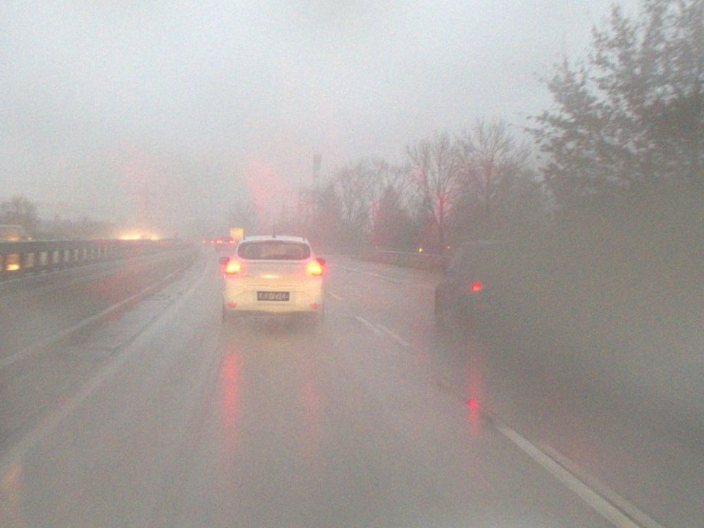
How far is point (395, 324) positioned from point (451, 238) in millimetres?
1508

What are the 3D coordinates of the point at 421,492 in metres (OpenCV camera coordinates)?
(0.41, 1.30, 6.95)

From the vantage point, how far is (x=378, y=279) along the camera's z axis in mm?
18322

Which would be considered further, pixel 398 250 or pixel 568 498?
pixel 398 250

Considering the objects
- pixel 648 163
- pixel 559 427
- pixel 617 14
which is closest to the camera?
pixel 559 427

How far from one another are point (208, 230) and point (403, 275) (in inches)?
123

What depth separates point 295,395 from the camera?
58.8 ft

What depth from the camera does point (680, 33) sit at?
40.4m

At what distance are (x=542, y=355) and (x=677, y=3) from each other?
95.8 feet

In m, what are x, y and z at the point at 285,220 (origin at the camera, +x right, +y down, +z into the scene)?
(-1.06, -0.65, 18.17)

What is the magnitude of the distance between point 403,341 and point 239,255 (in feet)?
9.43

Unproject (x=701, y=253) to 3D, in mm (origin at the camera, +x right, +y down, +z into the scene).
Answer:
(12717, -373, 42800)

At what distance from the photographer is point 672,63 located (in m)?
40.6

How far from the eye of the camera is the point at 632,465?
7.92 meters

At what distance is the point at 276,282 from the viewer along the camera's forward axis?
18.1 m

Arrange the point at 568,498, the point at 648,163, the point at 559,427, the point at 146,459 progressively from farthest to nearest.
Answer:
the point at 648,163 → the point at 559,427 → the point at 146,459 → the point at 568,498

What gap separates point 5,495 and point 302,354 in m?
11.6

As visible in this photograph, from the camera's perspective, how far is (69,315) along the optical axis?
62.1 feet

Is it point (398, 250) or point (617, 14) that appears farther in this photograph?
point (617, 14)

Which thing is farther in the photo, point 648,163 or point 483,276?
point 648,163

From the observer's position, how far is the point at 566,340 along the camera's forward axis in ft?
57.7

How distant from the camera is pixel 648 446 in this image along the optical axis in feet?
27.8

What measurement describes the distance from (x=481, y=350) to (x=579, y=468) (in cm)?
979
